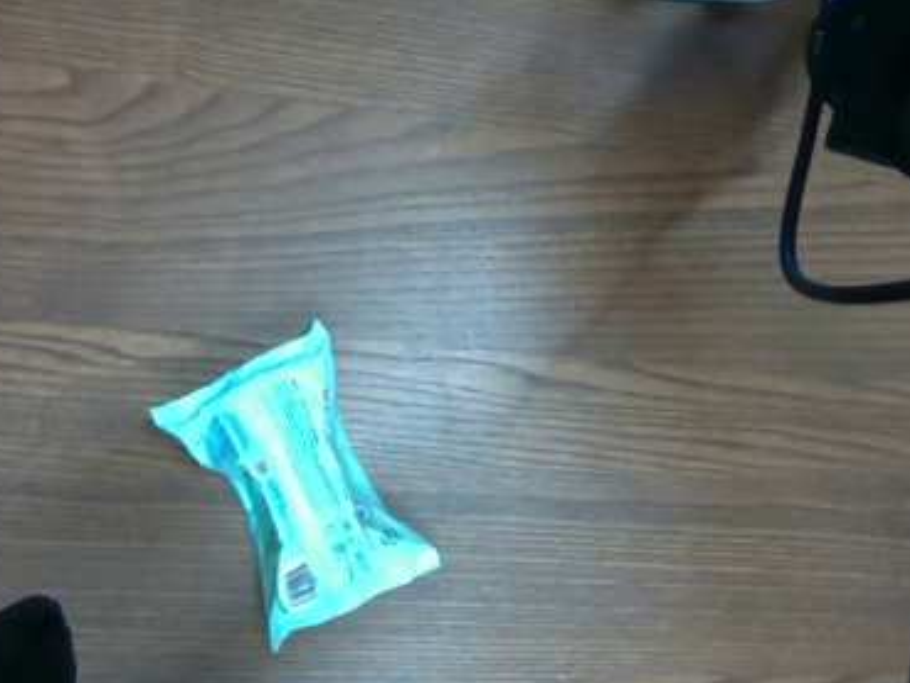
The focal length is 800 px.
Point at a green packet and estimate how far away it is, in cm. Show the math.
Location: (260, 425)
Edges: (237, 370), (359, 603)
Size in the image = √((359 - 237)² + (603 - 370)²) = 263 px
Actual size ≈ 11.9 cm
Depth = focal length × actual size / size in the image = 800 × 11.9 / 263 = 36.2 cm
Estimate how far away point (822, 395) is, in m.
0.450
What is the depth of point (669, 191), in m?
0.441
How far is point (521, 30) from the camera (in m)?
0.431
